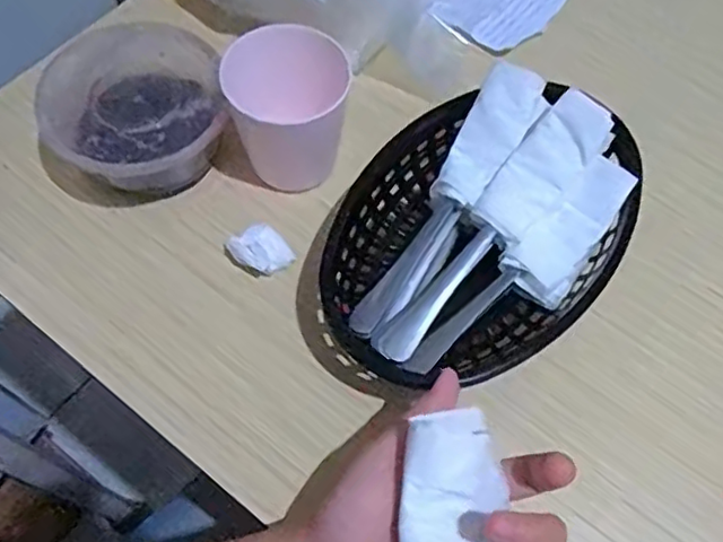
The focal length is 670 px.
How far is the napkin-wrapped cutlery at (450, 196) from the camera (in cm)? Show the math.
Edges: (531, 72), (356, 333)
Physical size ≈ 18.9 cm
Apparent size = sqrt((531 - 356)^2 + (333 - 72)^2) = 314 px
Distance from the camera = focal length * physical size / apparent size = 670 * 18.9 / 314 = 40.3 cm
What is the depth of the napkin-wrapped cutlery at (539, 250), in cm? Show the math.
Edges: (620, 166), (425, 375)
Physical size ≈ 16.4 cm
Apparent size = sqrt((620 - 425)^2 + (375 - 166)^2) = 286 px
Distance from the camera = focal length * physical size / apparent size = 670 * 16.4 / 286 = 38.4 cm
